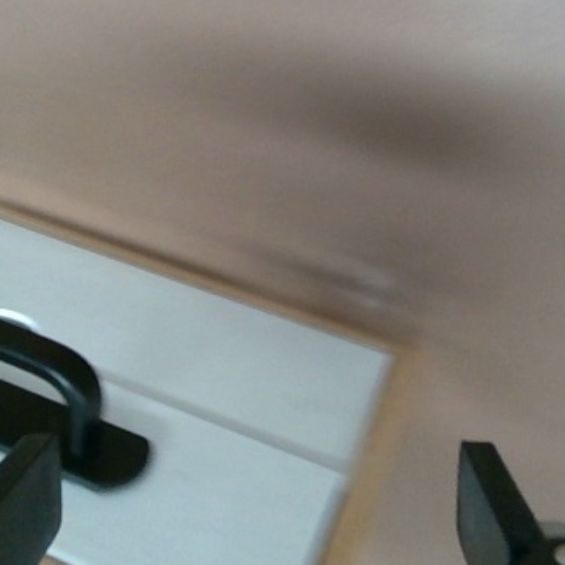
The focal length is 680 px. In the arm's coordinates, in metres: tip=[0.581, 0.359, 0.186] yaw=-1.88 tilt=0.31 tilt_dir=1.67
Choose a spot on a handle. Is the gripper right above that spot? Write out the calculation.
Handle: pixel (27, 351)
Spot straight below the gripper: (391, 238)
Error right in the picture: about -0.096 m
Error up in the picture: about -0.002 m
Picture right, in the arm's axes = (cos(yaw), sin(yaw)) = (cos(-1.88), sin(-1.88)) = (-0.304, -0.953)
Picture up, in the arm's axes = (-sin(yaw), cos(yaw)) = (0.953, -0.304)
Move = error right * picture right + error up * picture up = -0.096 * (-0.304, -0.953) + (-0.002) * (0.953, -0.304) = (0.027, 0.092) m
Target = tip + move = (0.581, 0.359) + (0.027, 0.092) = (0.608, 0.451) m
Distance to move = sqrt(0.027^2 + 0.092^2) = 0.096 m
Lined up (within 0.02 m)? 0.096 >= 0.02, so no
